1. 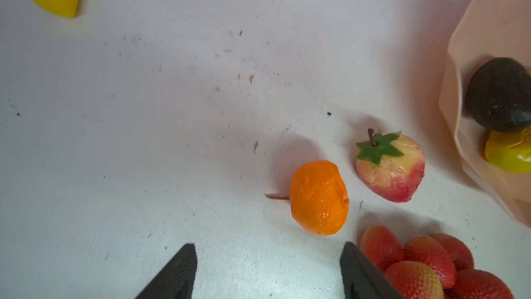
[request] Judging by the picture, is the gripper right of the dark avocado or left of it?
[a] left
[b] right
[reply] [a] left
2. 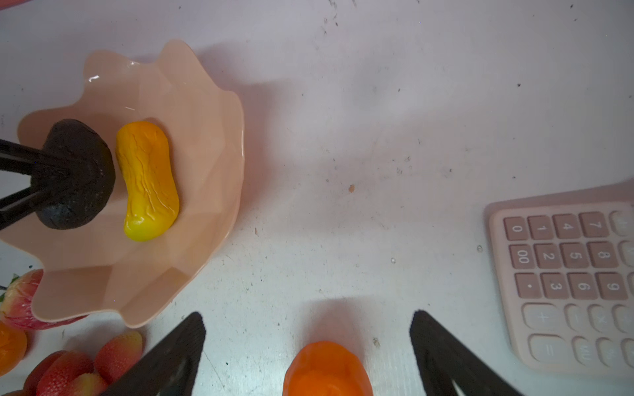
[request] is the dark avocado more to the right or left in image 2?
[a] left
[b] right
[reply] [a] left
